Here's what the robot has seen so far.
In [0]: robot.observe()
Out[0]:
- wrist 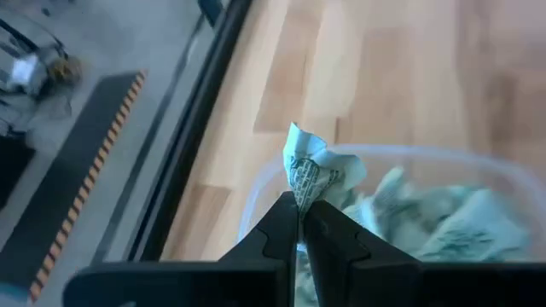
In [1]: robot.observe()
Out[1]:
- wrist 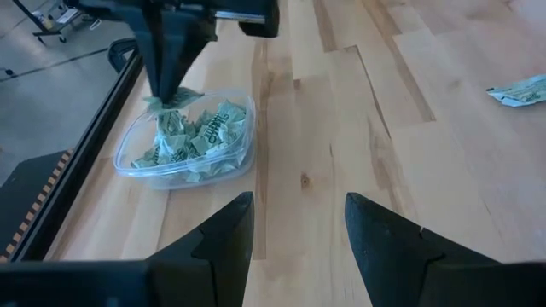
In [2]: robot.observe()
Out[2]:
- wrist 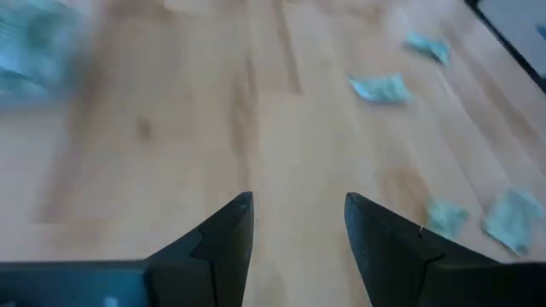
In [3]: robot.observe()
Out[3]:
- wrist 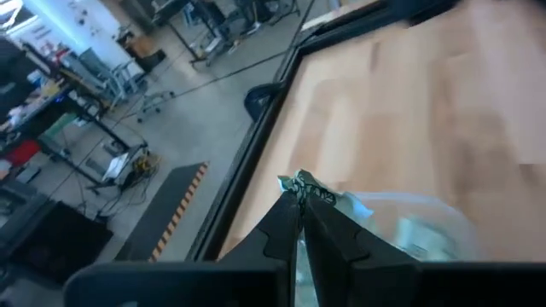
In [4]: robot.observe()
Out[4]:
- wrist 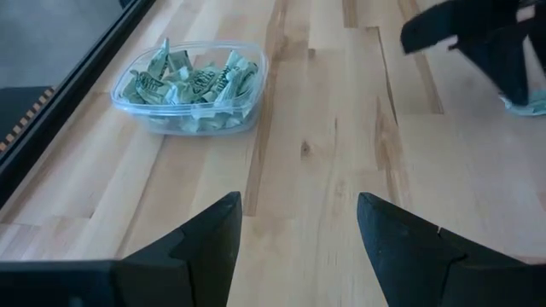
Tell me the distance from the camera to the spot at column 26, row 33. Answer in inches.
Somewhere near 96.0 in.
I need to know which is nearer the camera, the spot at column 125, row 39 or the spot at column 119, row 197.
That would be the spot at column 119, row 197.
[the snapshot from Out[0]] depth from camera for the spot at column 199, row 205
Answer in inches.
Looks like 9.2 in.
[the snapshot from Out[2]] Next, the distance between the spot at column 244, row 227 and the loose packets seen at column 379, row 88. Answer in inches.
Roughly 9.1 in.
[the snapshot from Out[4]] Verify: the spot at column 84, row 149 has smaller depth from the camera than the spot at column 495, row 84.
No.
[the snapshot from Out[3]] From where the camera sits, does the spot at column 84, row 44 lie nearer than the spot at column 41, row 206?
No.
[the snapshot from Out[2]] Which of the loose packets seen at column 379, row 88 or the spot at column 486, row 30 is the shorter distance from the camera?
The nearer one is the loose packets seen at column 379, row 88.
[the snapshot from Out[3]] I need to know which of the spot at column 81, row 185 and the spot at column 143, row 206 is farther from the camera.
It would be the spot at column 81, row 185.
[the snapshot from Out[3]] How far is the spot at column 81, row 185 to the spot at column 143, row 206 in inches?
It's about 57.3 in.
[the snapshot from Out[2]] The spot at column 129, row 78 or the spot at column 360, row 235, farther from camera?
The spot at column 129, row 78 is farther.
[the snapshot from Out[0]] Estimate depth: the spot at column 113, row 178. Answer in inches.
Looks like 63.3 in.
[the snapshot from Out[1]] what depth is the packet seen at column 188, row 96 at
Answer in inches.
I'd say 10.1 in.
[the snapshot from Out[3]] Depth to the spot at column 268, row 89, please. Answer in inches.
Roughly 18.2 in.
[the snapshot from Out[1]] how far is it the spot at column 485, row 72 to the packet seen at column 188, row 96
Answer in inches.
Best guess: 11.5 in.
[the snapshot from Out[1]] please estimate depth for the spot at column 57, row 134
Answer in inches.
Approximately 86.9 in.
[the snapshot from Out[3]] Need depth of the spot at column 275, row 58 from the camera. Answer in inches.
120.4 in from the camera.
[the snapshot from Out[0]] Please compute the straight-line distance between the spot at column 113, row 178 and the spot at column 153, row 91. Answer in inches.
Approximately 24.8 in.
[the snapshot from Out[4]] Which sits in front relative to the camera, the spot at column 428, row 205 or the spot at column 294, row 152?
Pretty sure it's the spot at column 428, row 205.
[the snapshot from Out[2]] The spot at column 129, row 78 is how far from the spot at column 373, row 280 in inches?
roughly 8.7 in
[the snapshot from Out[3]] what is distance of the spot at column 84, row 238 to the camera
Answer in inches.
The spot at column 84, row 238 sits about 83.5 in away.
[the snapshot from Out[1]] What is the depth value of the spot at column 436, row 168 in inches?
I'd say 8.9 in.
